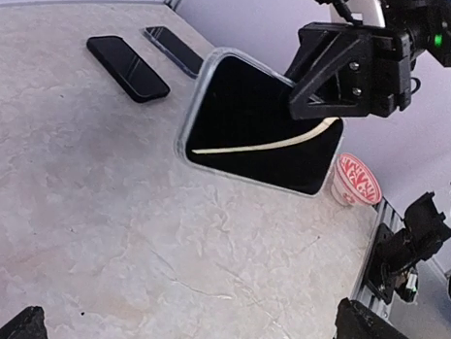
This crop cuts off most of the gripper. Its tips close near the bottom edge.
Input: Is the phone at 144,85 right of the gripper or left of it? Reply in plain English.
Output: With respect to the fingers, the phone at 144,85 is located on the left.
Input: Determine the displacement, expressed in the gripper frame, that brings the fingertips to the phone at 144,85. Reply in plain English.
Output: In the gripper frame, the offset from the fingertips to the phone at 144,85 is 6.3 cm to the left, 3.9 cm down and 43.7 cm forward.
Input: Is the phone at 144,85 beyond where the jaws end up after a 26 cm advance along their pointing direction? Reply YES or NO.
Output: YES.
